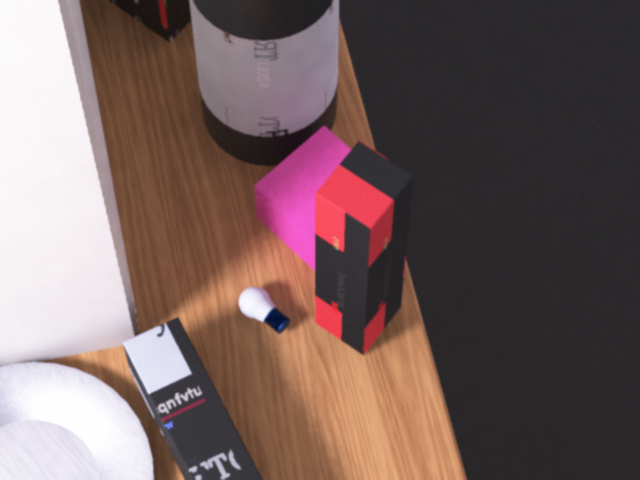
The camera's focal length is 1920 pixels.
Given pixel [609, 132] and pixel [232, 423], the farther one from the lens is pixel [609, 132].
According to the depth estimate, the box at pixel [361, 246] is 40.9 inches from the camera.
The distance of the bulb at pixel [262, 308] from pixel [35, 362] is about 5.5 inches.
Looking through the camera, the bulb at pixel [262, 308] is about 46.1 inches away.
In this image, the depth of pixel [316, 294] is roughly 45.0 inches.
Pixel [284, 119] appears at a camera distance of 46.3 inches.
